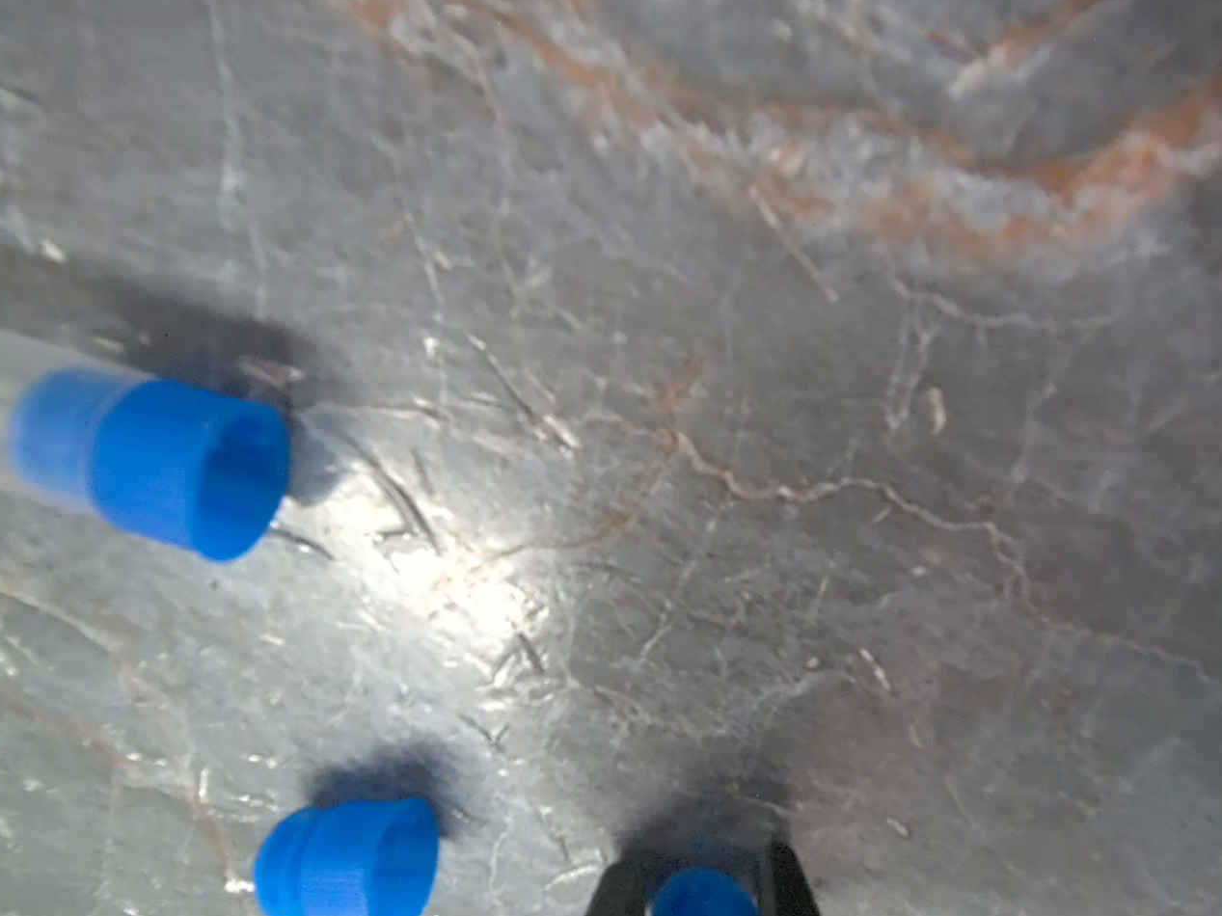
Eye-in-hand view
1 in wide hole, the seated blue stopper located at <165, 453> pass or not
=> Yep.
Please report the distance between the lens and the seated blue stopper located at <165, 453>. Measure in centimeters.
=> 6.3 cm.
